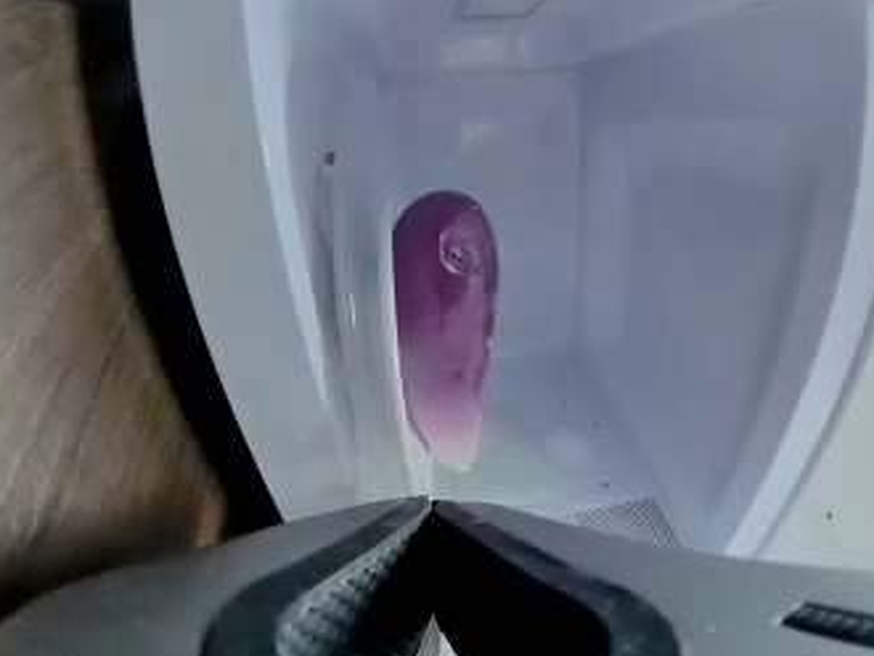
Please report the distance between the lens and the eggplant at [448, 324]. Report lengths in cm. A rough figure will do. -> 15
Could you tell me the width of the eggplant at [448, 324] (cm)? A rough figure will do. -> 4
